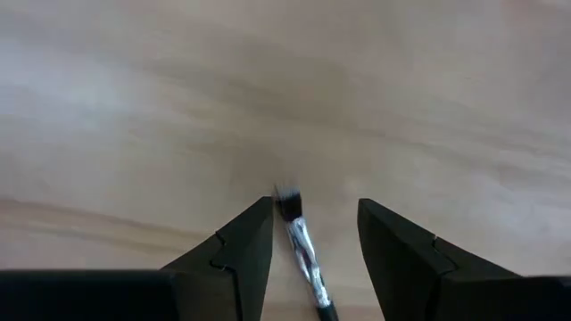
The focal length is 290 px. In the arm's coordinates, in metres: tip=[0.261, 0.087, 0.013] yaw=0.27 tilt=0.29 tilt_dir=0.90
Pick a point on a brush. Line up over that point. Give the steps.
Brush: pixel (286, 194)
Where the gripper would land: (305, 203)
Error right in the picture ≈ -0.008 m
Error up in the picture ≈ 0.004 m
Picture right, in the arm's axes = (cos(yaw), sin(yaw)) = (cos(0.27), sin(0.27)) = (0.964, 0.267)
Picture up, in the arm's axes = (-sin(yaw), cos(yaw)) = (-0.267, 0.964)
Move = error right × picture right + error up × picture up = -0.008 × (0.964, 0.267) + 0.004 × (-0.267, 0.964) = (-0.009, 0.002) m
Target = tip + move = (0.261, 0.087) + (-0.009, 0.002) = (0.252, 0.089) m
Distance to move = √((-0.009)² + 0.002²) = 0.009 m
Lined up already (within 0.02 m)? 0.009 < 0.02, so yes
